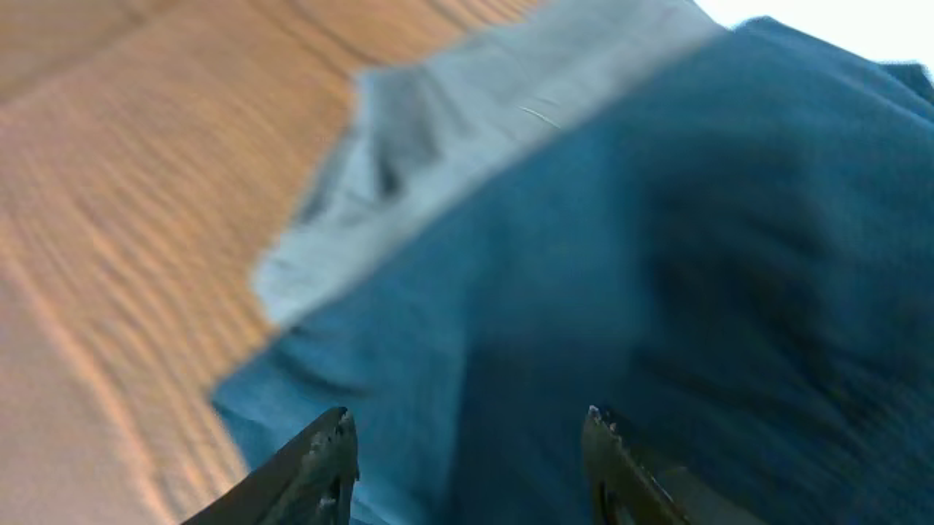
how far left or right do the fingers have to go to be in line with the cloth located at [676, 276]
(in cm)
Roughly 7.7 cm right for the cloth located at [676, 276].
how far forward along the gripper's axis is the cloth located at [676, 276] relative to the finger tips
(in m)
Still 0.084 m.
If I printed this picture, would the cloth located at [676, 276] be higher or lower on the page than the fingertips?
In the picture, the cloth located at [676, 276] appears higher than the fingertips.
